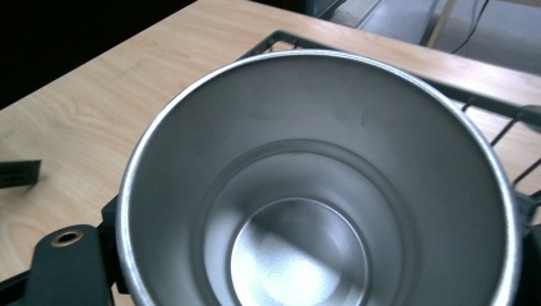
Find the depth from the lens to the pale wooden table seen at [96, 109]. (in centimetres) 34.0 cm, roughly.
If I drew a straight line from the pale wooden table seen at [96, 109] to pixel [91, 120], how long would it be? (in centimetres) About 2.0 cm, straight-line.
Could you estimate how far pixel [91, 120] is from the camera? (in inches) Roughly 12.9 in.
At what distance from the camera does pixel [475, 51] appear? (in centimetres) Roughly 151.2 cm.
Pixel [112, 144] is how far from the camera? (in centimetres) Estimated at 30.2 cm.
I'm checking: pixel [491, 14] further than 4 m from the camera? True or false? false
